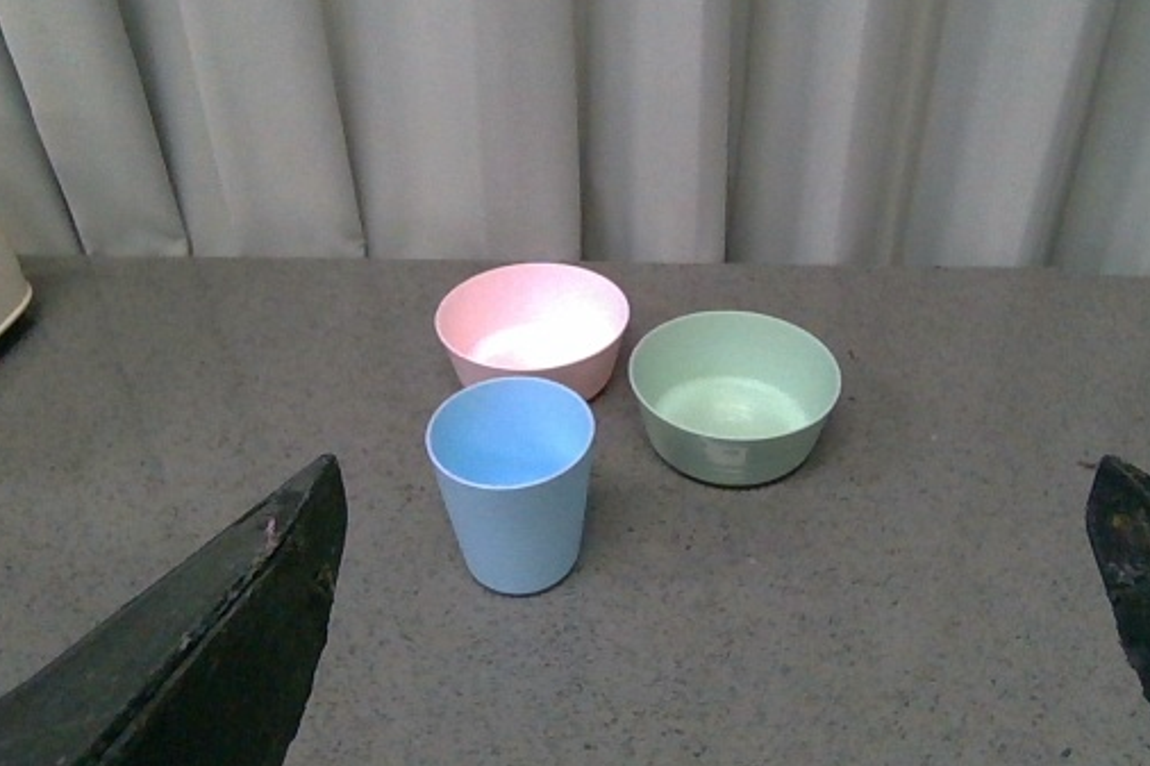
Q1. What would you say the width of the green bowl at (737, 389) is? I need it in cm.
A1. 11.3

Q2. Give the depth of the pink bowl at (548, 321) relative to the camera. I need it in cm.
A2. 61.6

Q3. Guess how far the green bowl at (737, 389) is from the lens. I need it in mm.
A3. 560

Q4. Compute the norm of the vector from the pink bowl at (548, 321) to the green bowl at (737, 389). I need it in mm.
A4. 139

